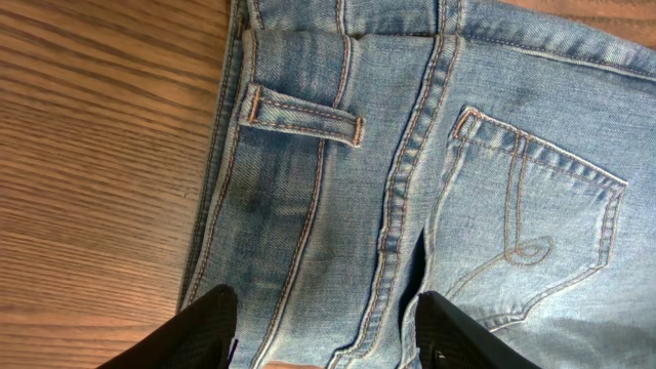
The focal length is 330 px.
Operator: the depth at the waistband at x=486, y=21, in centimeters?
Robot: 14.4 centimetres.
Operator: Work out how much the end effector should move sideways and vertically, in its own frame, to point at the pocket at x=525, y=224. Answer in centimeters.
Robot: Right by 11.0 centimetres, down by 2.9 centimetres.
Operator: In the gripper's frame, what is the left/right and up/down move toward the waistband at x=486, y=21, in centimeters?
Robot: Right by 7.0 centimetres, up by 7.3 centimetres.
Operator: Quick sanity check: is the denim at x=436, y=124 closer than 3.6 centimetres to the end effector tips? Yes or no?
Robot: No.
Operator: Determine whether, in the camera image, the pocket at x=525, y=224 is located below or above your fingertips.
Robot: Above.
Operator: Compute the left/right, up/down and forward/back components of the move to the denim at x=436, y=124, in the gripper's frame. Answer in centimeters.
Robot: Right by 4.5 centimetres, up by 3.4 centimetres, forward by 6.4 centimetres.
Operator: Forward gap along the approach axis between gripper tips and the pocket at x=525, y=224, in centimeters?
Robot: 8.5 centimetres.
